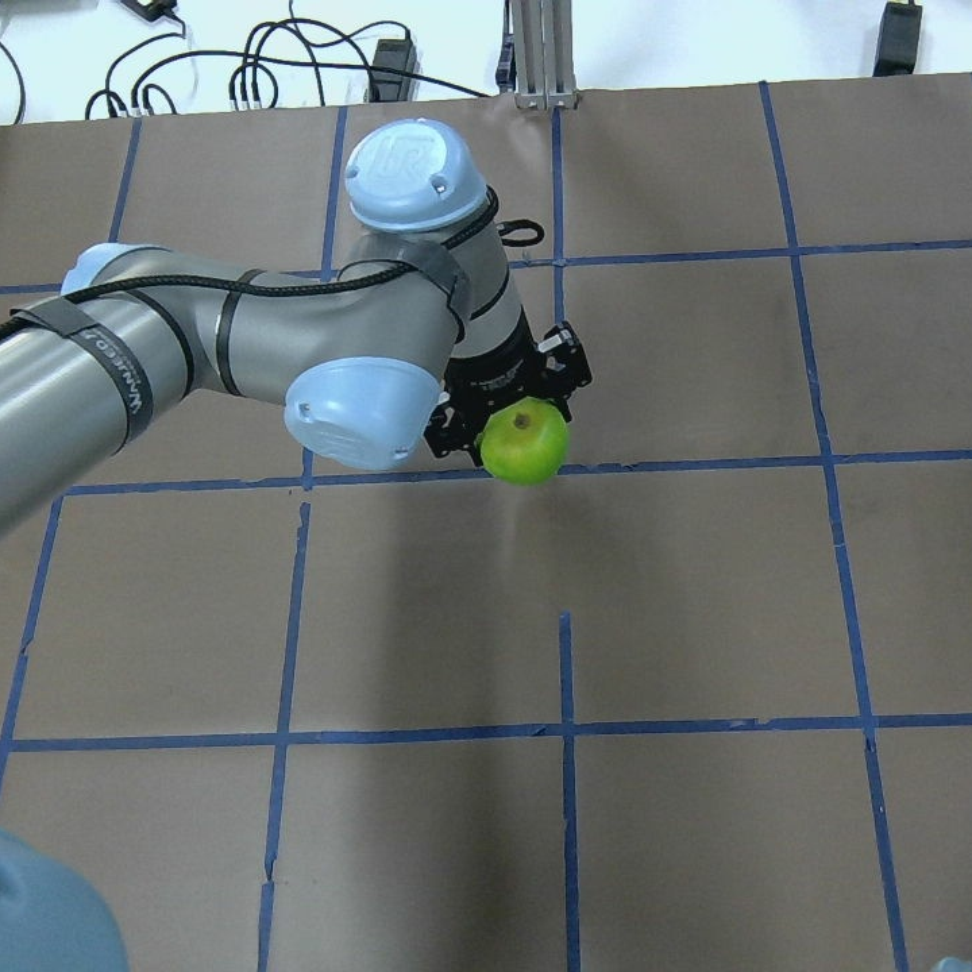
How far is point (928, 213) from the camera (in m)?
0.984
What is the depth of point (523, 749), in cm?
78.0
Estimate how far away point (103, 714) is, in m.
0.809
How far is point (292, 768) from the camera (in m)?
0.787
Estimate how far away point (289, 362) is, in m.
0.512
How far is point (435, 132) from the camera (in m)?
0.531
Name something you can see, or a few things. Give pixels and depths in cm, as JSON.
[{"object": "black power strip", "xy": [392, 53], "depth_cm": 119.6}, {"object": "aluminium frame post", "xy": [543, 42], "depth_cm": 98.6}]
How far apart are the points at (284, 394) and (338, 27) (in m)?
0.912
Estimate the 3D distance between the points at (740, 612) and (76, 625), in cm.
59.0
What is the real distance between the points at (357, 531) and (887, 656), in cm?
47.9
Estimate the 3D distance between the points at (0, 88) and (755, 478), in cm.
110.9
